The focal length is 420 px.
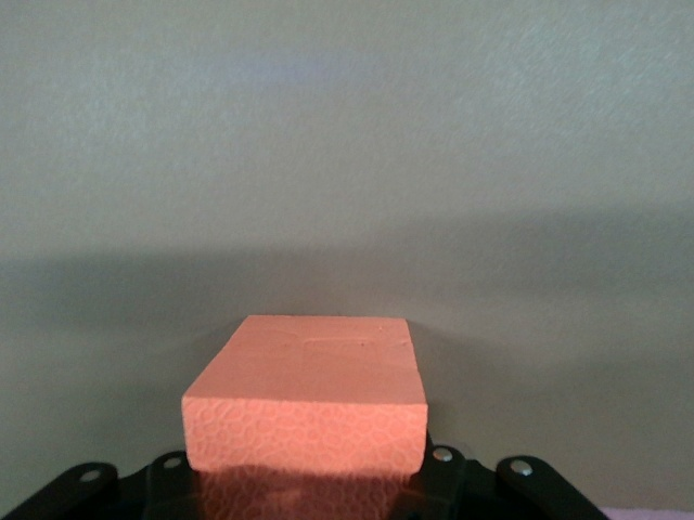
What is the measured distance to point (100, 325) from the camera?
6.61 inches

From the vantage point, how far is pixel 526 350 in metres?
0.158

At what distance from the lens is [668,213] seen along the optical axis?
0.479 ft

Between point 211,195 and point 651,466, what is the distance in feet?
0.656

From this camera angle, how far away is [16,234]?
0.534 ft

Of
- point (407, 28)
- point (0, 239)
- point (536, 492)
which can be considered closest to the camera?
point (536, 492)

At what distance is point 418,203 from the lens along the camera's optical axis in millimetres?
151

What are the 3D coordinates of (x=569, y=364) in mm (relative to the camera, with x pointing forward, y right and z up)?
(158, 84, -39)

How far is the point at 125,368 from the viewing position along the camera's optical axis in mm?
171

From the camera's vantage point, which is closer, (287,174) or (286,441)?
(286,441)

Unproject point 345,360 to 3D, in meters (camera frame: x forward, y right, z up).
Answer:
(0.120, -0.001, -0.028)

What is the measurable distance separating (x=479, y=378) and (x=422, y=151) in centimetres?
8.9

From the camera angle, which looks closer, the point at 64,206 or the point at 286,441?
the point at 286,441

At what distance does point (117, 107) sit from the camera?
0.151 m

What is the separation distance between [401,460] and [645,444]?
12.3 centimetres

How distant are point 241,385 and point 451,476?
0.057 m

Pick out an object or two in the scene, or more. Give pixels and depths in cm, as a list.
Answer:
- orange block (306,407): 9.8 cm

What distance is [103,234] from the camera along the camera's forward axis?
16.0 centimetres
